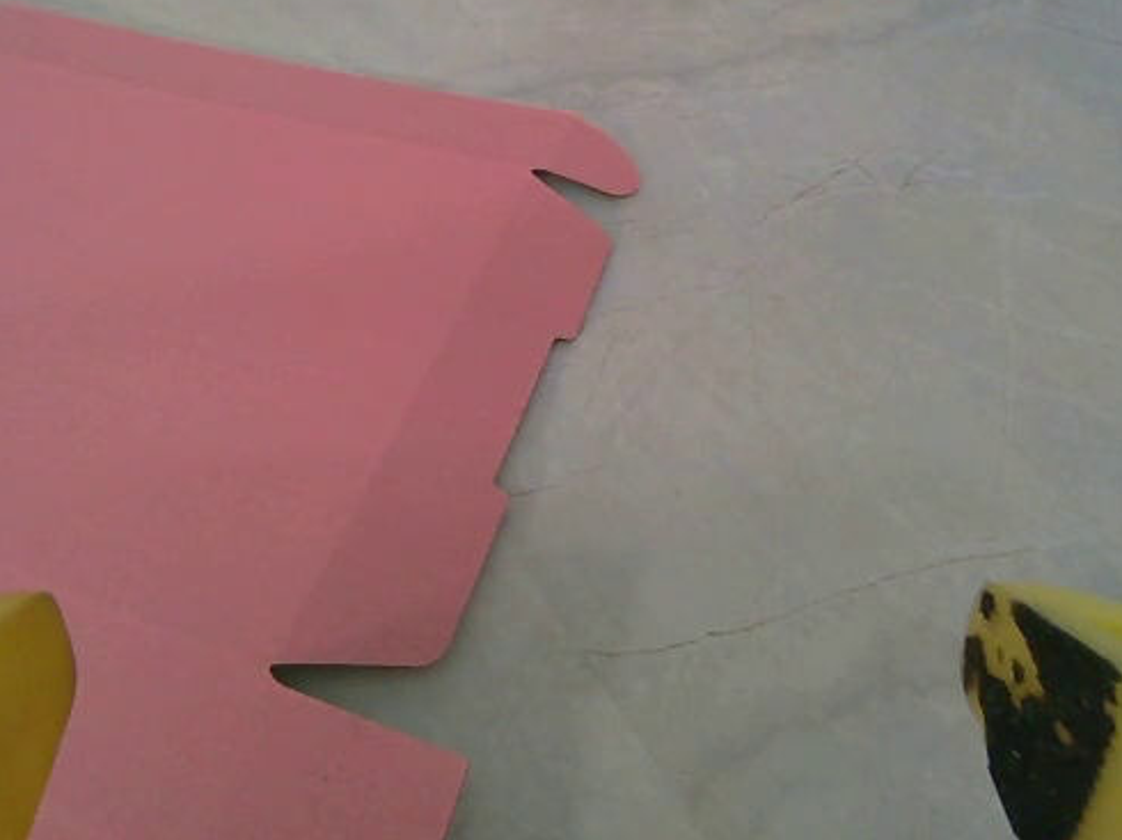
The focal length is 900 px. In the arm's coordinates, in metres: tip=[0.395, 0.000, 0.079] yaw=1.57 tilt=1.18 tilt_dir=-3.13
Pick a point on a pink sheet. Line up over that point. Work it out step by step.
Pink sheet: pixel (168, 333)
Where the gripper would land: (530, 791)
Gap right in the picture: about -0.081 m
Gap up in the picture: about 0.096 m
Picture right, in the arm's axes = (cos(yaw), sin(yaw)) = (cos(1.57), sin(1.57)) = (0.001, 1.000)
Picture up, in the arm's axes = (-sin(yaw), cos(yaw)) = (-1.000, 0.001)
Move = gap right * picture right + gap up * picture up = -0.081 * (0.001, 1.000) + 0.096 * (-1.000, 0.001) = (-0.096, -0.081) m
Goal = tip + move = (0.395, 0.000) + (-0.096, -0.081) = (0.299, -0.081) m
Distance to move = sqrt((-0.096)^2 + (-0.081)^2) = 0.126 m
Lined up already (within 0.02 m)? 0.126 >= 0.02, so no
